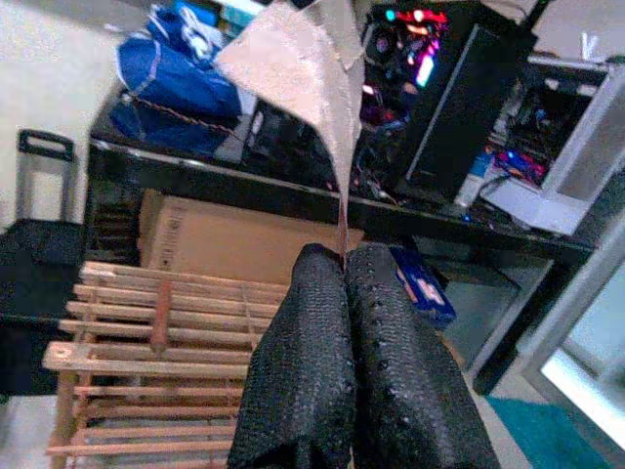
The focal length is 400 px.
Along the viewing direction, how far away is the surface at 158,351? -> 577 millimeters.
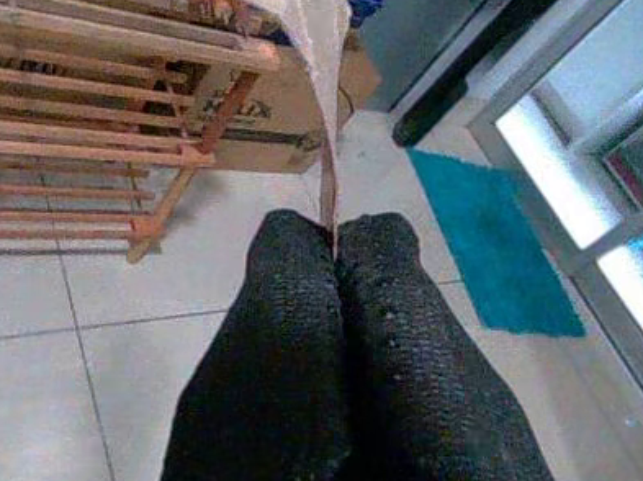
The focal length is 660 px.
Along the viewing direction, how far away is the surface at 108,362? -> 916 millimeters.
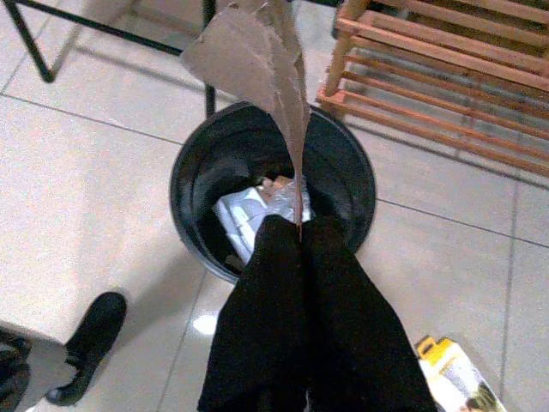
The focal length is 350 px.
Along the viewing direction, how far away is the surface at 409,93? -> 682 millimeters.
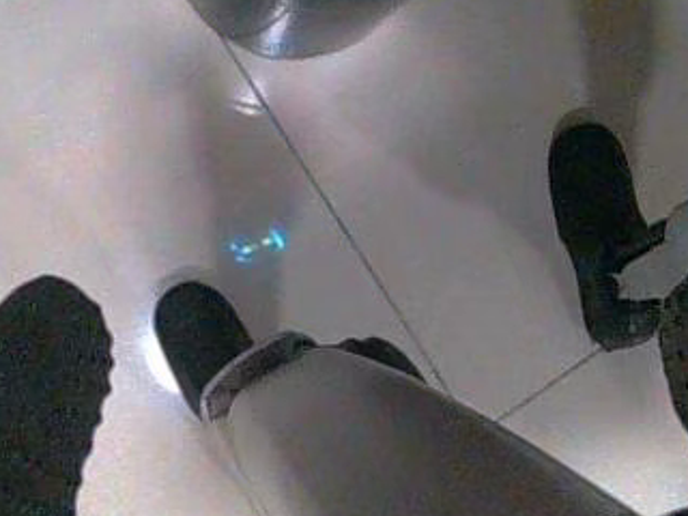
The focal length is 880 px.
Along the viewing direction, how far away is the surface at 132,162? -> 635 millimeters.
